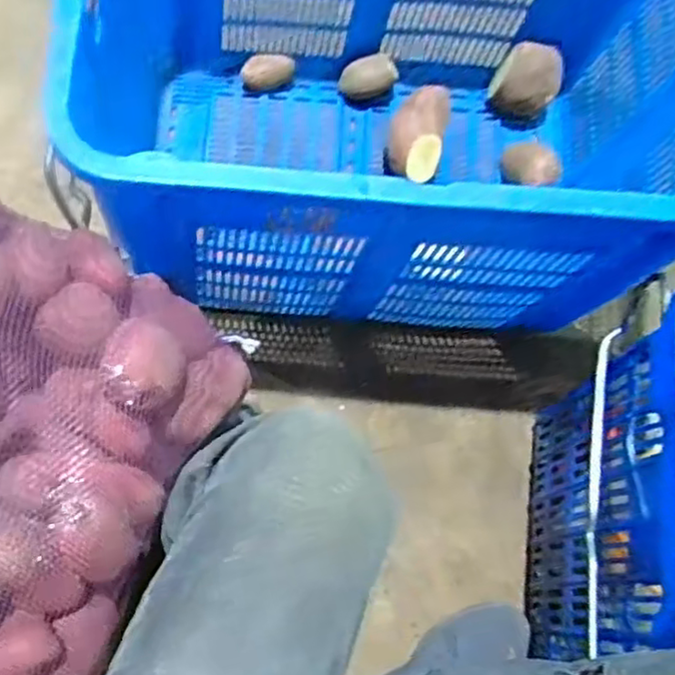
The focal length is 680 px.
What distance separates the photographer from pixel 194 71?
1.038 m

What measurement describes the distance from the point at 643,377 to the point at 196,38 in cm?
72.4

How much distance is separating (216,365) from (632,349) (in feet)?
1.319

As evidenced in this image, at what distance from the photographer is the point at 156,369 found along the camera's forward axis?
0.551 m

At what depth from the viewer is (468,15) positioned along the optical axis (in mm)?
1077

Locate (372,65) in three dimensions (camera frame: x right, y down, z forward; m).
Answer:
(0.028, -0.369, 1.083)

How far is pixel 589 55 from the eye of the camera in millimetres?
1073

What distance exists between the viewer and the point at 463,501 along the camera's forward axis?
92.4 cm

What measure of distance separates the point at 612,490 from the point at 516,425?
0.747 ft

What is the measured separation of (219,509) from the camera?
385 millimetres

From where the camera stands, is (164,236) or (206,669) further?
(164,236)

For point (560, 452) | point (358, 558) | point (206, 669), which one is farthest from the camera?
point (560, 452)

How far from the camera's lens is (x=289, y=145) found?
1.070 meters

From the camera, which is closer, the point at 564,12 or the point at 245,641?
the point at 245,641

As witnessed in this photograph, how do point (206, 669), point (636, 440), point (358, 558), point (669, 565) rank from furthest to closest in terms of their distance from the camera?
point (636, 440)
point (669, 565)
point (358, 558)
point (206, 669)

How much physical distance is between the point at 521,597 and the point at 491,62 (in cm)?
74.4

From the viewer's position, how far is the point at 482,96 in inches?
45.18

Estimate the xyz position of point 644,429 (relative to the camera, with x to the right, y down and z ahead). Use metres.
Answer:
(0.284, 0.101, 0.742)

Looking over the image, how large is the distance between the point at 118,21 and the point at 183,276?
0.332 m

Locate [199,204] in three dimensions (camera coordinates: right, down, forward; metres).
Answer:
(-0.183, -0.161, 0.881)

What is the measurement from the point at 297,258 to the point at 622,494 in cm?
46.7

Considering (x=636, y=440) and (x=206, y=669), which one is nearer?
(x=206, y=669)

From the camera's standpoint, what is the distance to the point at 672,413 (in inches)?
25.22
